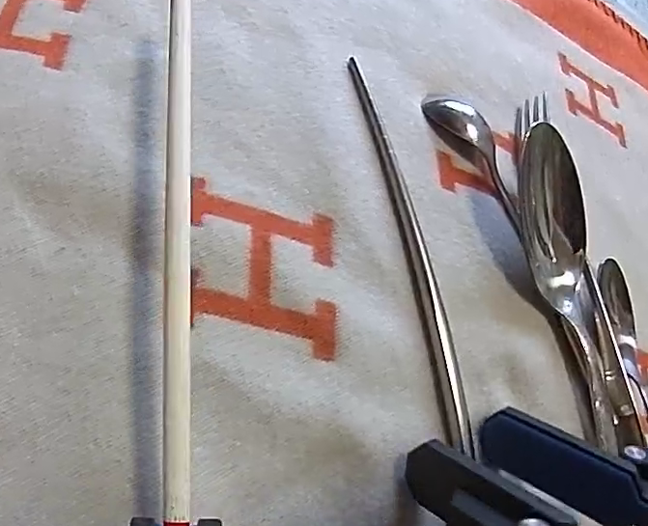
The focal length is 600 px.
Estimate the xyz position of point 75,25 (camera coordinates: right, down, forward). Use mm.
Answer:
(-71, -77, 163)

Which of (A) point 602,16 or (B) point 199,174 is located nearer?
(B) point 199,174

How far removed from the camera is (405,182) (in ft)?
0.613

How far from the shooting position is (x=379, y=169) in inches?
7.39

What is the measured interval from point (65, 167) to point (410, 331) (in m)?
0.104

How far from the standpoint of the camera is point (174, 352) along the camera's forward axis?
130 mm

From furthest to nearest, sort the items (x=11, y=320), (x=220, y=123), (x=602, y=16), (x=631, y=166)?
(x=602, y=16) > (x=631, y=166) > (x=220, y=123) > (x=11, y=320)

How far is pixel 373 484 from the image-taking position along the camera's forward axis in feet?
0.480

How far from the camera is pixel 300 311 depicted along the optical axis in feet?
0.511

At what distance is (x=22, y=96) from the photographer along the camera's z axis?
14.6 centimetres

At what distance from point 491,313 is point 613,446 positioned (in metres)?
0.069

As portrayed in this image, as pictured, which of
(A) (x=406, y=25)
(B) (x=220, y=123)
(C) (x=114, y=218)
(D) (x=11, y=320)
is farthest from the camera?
(A) (x=406, y=25)

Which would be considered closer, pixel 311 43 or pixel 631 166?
pixel 311 43

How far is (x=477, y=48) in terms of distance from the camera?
24.3cm

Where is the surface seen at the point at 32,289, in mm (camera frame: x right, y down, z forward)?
(-68, 5, 128)

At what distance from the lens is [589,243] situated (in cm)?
22.5

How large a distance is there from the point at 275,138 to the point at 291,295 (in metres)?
0.050

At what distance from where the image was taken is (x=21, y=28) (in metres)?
0.155

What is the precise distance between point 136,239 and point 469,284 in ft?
0.336

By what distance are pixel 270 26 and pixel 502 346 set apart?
0.422 ft

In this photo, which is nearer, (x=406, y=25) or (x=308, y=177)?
(x=308, y=177)

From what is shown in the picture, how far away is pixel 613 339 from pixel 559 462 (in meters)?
0.068

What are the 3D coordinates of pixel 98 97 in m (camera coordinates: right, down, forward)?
(-0.060, -0.049, 0.156)
